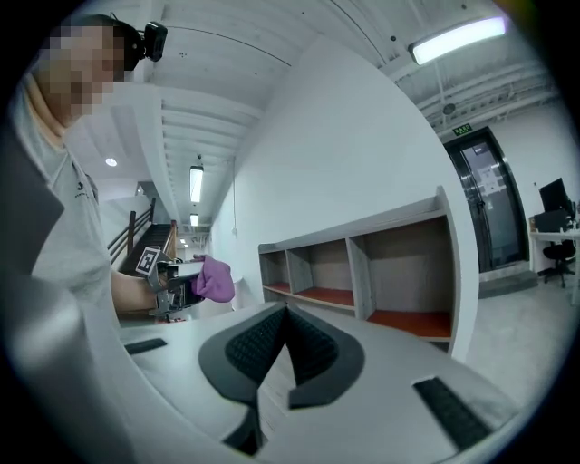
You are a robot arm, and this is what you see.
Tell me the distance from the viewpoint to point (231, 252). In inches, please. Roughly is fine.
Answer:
75
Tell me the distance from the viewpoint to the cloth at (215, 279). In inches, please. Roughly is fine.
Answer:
10
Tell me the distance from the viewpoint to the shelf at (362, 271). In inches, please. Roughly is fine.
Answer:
15
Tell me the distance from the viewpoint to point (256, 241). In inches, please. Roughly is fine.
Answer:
47
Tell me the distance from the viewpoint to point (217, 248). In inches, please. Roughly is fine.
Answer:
116
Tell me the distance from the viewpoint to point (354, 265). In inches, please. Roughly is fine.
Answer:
14
